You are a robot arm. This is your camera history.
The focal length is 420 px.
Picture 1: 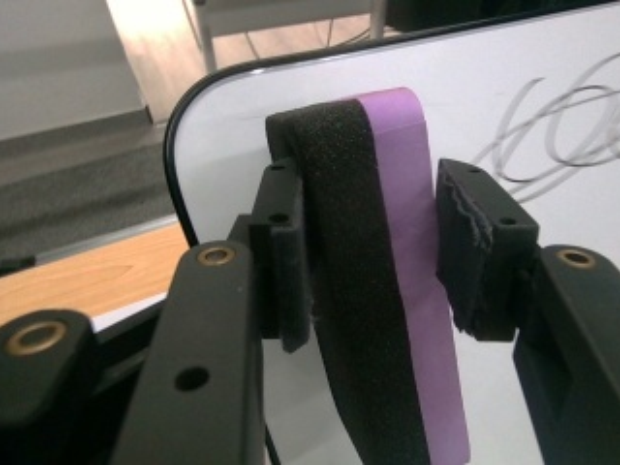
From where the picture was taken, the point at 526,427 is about 0.210 m away.
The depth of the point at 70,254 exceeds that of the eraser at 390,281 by 1.086 m.
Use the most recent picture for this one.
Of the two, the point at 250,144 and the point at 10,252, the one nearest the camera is the point at 250,144.
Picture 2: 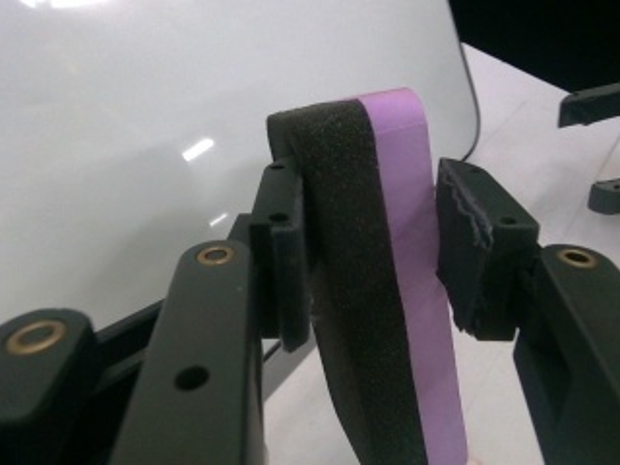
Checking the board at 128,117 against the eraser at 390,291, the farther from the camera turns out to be the board.
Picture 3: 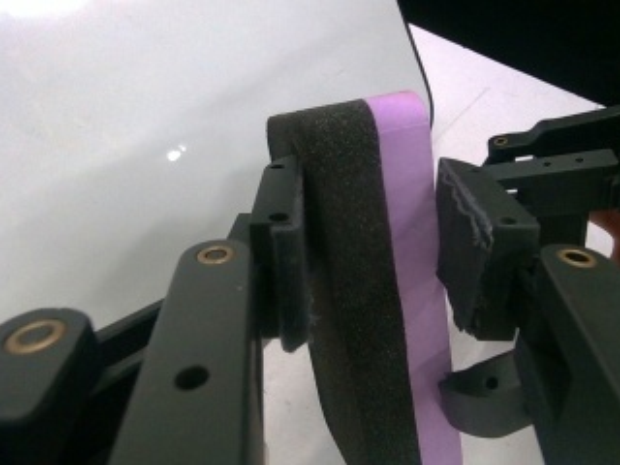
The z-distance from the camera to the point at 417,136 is 0.109 m.
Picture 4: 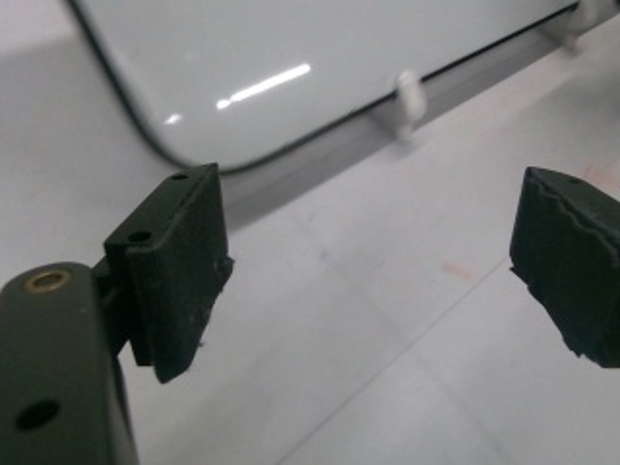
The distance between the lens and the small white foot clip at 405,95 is 0.191 m.
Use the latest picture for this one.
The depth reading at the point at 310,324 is 0.160 m.
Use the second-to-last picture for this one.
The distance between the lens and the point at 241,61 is 0.181 m.
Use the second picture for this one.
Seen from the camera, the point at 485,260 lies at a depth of 0.081 m.
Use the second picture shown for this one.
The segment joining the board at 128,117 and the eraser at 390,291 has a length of 0.109 m.
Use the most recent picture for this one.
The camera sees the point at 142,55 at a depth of 0.139 m.
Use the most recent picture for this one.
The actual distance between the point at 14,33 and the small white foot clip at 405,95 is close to 0.206 m.
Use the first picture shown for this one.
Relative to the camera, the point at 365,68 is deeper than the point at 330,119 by 0.052 m.
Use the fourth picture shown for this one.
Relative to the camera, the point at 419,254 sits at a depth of 0.180 m.
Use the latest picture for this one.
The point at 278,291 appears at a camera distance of 0.167 m.
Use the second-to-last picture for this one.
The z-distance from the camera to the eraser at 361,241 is 0.109 m.
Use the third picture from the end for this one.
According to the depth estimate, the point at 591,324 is 0.057 m from the camera.
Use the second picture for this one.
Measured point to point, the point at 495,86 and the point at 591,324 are 0.417 m apart.
